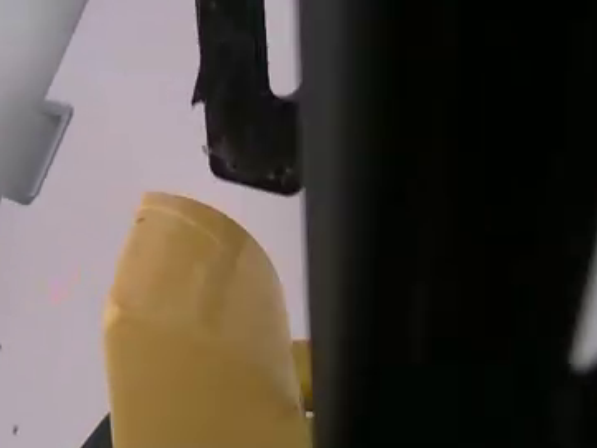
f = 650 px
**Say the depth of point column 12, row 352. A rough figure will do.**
346 millimeters

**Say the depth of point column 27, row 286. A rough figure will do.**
354 millimeters

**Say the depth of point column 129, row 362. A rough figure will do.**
56 millimeters

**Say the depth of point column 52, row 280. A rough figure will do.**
348 millimeters

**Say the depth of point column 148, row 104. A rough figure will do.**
350 millimeters

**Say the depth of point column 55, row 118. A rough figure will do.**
390 millimeters

